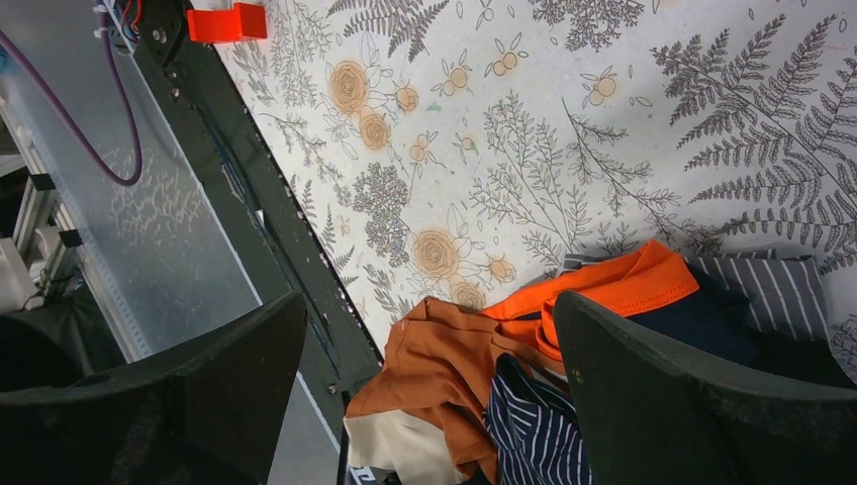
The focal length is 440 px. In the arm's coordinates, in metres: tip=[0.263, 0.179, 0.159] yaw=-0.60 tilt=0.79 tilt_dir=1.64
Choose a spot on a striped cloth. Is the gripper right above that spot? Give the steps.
Striped cloth: at (531, 414)
Going straight down, the gripper lands at: (565, 216)
Error right in the image ≈ 0.010 m, ignoring height (the point only appears left of the landing spot because of the viewpoint)
Error up in the image ≈ -0.095 m
Image right, in the arm's axes = (cos(yaw), sin(yaw)) = (cos(-0.60), sin(-0.60)) = (0.825, -0.565)
Image up, in the arm's axes = (-sin(yaw), cos(yaw)) = (0.565, 0.825)
Move = error right × image right + error up × image up = 0.010 × (0.825, -0.565) + (-0.095) × (0.565, 0.825) = (-0.045, -0.084) m
New position = tip + move = (0.263, 0.179) + (-0.045, -0.084) = (0.218, 0.095) m
Length of the move = √((-0.045)² + (-0.084)²) = 0.095 m
Lined up (within 0.02 m)? 0.095 ≥ 0.02, so no
